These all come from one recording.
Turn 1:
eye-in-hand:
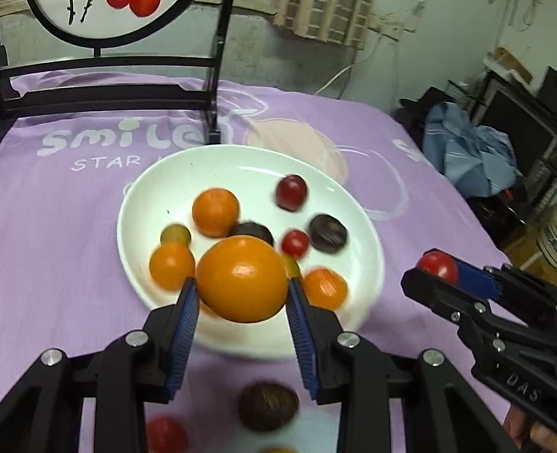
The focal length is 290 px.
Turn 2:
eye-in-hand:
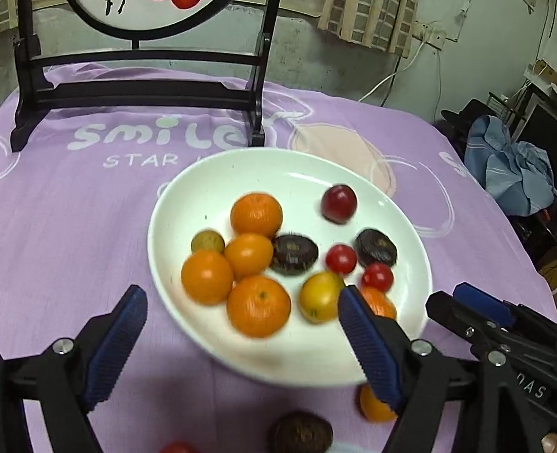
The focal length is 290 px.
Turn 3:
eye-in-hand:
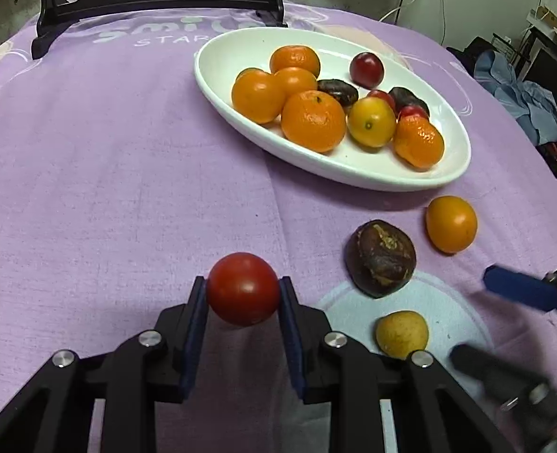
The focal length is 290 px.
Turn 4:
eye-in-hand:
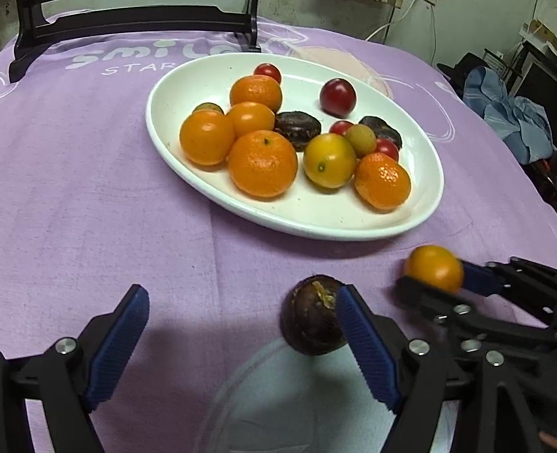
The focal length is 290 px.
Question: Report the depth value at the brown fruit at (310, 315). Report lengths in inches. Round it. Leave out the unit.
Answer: 5

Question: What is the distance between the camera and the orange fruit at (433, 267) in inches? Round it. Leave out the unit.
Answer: 6

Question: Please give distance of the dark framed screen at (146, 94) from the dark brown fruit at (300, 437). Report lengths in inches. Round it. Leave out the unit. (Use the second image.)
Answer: 16

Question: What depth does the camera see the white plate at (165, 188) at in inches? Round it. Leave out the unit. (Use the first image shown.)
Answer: 11

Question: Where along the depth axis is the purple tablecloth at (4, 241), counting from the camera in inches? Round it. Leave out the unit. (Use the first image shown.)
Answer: 7

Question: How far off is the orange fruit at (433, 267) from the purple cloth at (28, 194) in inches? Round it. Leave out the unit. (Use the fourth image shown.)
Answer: 11

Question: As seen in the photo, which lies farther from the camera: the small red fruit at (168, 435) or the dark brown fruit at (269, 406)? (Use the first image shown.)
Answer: dark brown fruit

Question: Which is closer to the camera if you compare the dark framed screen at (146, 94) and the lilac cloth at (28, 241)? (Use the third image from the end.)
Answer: lilac cloth

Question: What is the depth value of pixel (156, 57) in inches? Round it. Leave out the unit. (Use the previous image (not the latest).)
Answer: 9

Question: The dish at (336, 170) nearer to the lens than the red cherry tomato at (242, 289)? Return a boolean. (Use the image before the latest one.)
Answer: false

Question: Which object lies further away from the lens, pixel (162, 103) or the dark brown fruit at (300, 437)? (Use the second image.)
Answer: pixel (162, 103)

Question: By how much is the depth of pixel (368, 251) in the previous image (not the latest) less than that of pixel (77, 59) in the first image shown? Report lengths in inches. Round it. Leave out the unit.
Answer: 5

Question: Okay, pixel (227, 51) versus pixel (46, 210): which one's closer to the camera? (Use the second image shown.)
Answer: pixel (46, 210)

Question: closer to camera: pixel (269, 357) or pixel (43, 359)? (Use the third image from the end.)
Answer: pixel (43, 359)

